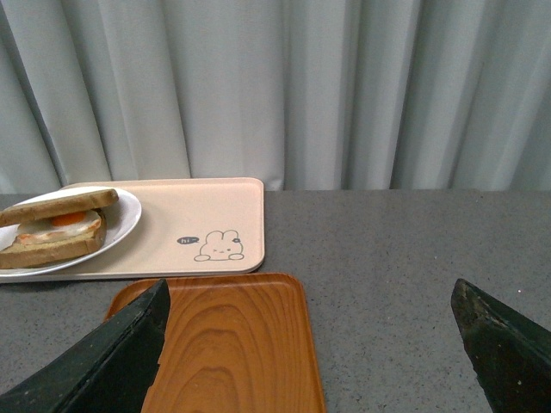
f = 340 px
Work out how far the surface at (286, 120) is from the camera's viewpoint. The depth is 61.6 cm.
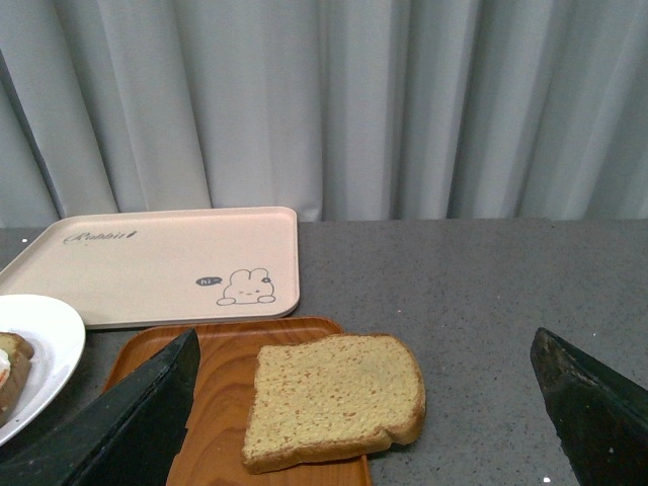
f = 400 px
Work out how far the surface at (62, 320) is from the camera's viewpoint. The depth is 40.9 cm.
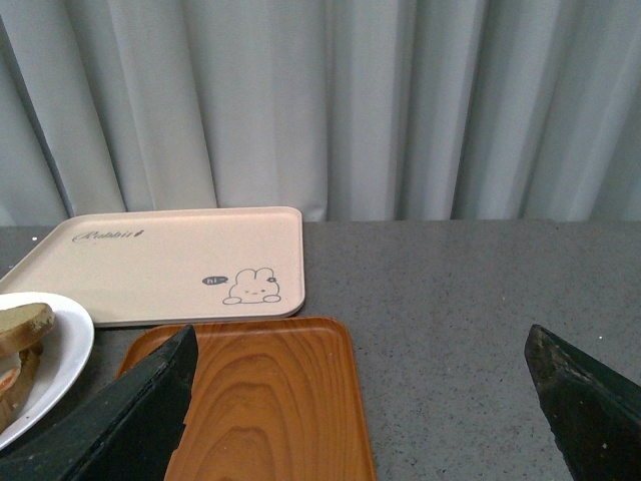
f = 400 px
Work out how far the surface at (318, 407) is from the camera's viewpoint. The depth is 34.7 cm.
